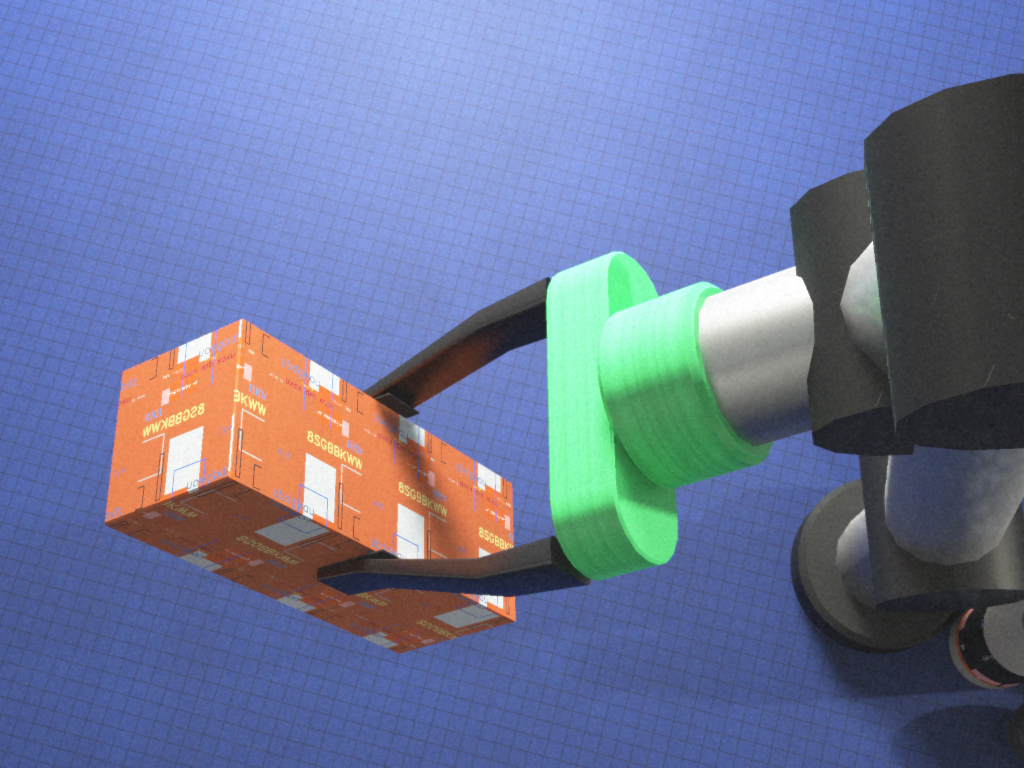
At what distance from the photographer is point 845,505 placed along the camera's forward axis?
927mm

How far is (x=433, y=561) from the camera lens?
0.629m

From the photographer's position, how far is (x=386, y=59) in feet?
3.440

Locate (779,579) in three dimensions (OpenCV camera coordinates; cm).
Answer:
(16.4, 12.0, 95.0)

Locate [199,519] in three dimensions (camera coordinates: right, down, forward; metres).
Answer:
(-0.126, 0.055, 0.626)

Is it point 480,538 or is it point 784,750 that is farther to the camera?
point 784,750

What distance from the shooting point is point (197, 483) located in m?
0.603

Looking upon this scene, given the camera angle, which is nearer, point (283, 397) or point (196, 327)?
point (283, 397)

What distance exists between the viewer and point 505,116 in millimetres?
1037

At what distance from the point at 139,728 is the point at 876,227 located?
630mm

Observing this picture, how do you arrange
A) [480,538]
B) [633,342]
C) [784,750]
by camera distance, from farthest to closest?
[784,750] > [480,538] > [633,342]

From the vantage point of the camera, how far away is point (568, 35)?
105.4cm

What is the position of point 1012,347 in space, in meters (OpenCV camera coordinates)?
(0.129, -0.009, 0.400)

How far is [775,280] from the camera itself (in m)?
0.570

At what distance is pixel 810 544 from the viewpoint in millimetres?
921

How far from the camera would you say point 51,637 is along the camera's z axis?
3.077 ft

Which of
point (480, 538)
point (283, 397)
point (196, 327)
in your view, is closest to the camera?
point (283, 397)

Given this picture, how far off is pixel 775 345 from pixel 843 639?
41.3cm

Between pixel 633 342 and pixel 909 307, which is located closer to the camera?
pixel 909 307

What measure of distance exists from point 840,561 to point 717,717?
0.120 meters

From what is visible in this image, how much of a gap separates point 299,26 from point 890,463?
1.852 ft

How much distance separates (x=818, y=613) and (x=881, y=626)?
0.037 m

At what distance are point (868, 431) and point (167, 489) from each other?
27.1cm
